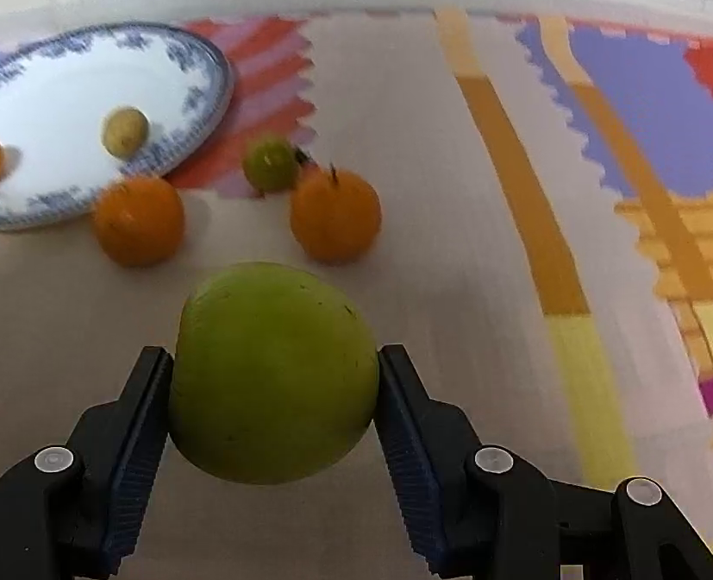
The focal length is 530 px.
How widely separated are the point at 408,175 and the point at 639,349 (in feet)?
0.470

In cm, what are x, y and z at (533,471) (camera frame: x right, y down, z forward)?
(2.8, 2.9, 7.8)

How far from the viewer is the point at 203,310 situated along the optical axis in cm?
9.8

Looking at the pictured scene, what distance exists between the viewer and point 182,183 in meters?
0.257

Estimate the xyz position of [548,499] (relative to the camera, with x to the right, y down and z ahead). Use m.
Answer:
(0.029, 0.032, 0.072)

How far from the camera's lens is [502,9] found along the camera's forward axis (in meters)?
0.362

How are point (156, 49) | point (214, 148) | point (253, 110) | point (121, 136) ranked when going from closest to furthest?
1. point (121, 136)
2. point (214, 148)
3. point (253, 110)
4. point (156, 49)

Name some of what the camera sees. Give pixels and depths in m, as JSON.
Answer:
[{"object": "big green apple", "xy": [273, 372], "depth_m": 0.093}]

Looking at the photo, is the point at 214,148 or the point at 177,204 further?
the point at 214,148

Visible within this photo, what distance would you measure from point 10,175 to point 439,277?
0.238m

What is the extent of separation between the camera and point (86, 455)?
7.4cm

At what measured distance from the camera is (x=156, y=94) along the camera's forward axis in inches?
11.72

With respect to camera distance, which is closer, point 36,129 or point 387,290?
point 387,290

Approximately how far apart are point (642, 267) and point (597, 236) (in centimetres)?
2.9

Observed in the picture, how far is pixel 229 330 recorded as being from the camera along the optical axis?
9.4 centimetres

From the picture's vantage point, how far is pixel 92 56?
1.072ft

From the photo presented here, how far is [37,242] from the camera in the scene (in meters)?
0.226

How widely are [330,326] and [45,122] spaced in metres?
0.286
